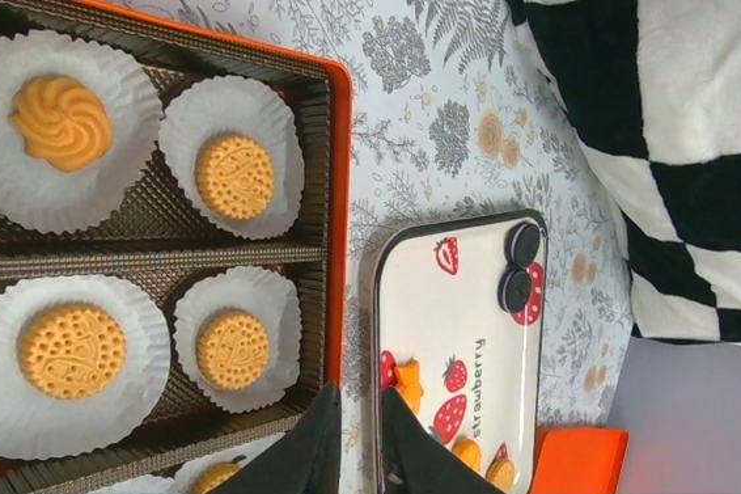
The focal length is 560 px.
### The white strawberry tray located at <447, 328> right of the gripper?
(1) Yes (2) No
1

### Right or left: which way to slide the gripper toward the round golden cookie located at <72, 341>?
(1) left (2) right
1

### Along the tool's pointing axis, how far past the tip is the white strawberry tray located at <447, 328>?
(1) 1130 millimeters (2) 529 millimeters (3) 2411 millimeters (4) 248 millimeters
4

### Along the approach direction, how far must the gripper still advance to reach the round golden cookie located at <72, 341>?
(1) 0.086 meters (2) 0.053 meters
1

